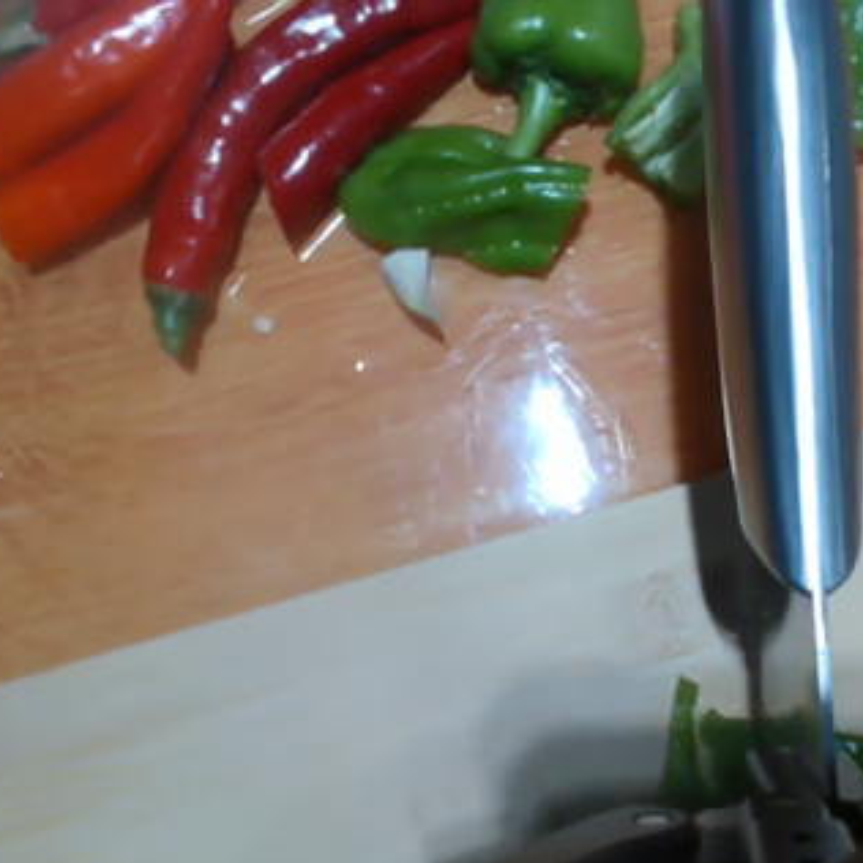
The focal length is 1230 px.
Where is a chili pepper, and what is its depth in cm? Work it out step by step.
Location: (555, 45)
Endpoints: (479, 79), (637, 79)
Size in pixels = 637 − 479 = 158 px
Real size ≈ 3.6 cm
Depth = focal length × real size / size in pixels = 1230 × 3.6 / 158 = 28.0 cm
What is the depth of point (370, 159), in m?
0.282
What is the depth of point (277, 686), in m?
0.261
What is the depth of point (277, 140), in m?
0.276
